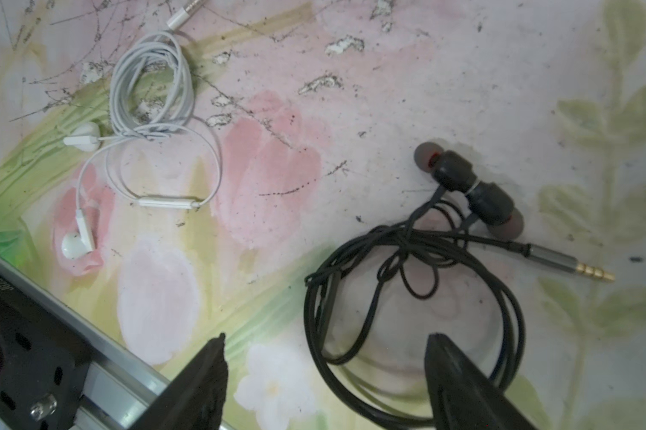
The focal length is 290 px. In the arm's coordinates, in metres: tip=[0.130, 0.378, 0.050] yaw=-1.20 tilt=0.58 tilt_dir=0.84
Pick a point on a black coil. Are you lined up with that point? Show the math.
Black coil: pixel (485, 199)
Going straight down, the gripper lands at: (350, 310)
Offset right in the image ≈ 0.053 m
Offset up in the image ≈ 0.048 m
Image right, in the arm's axes = (cos(yaw), sin(yaw)) = (cos(-1.20), sin(-1.20)) = (0.362, -0.932)
Image up, in the arm's axes = (-sin(yaw), cos(yaw)) = (0.932, 0.362)
Move = offset right · image right + offset up · image up = 0.053 · (0.362, -0.932) + 0.048 · (0.932, 0.362) = (0.064, -0.032) m
Goal = tip + move = (0.130, 0.378) + (0.064, -0.032) = (0.194, 0.346) m
Distance to move = √(0.064² + (-0.032)²) = 0.072 m
Lined up (within 0.02 m)? 0.072 ≥ 0.02, so no
